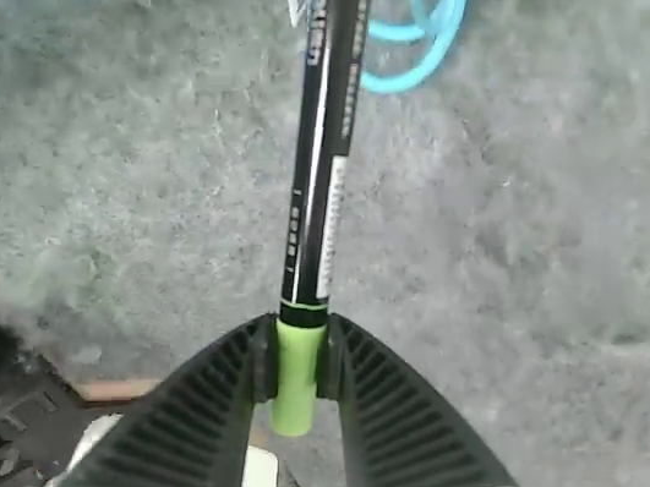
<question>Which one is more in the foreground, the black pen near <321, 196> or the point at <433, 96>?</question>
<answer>That would be the black pen near <321, 196>.</answer>
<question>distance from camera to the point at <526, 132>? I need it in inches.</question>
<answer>Approximately 8.6 in.</answer>
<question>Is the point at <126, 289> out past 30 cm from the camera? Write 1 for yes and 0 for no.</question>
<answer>0</answer>
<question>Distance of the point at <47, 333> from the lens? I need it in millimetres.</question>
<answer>I'd estimate 235 mm.</answer>
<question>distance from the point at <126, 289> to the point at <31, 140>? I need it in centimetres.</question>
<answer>I get 6.7 cm.</answer>
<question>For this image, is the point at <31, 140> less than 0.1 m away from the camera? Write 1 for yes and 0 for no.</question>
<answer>0</answer>
